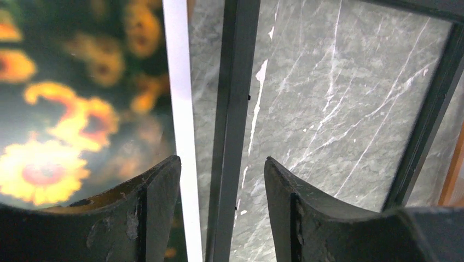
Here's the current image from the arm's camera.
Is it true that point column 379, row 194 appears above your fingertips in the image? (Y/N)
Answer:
N
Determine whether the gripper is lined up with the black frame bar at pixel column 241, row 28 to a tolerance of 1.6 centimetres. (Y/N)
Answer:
N
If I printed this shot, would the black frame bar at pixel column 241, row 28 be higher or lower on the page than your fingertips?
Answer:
higher
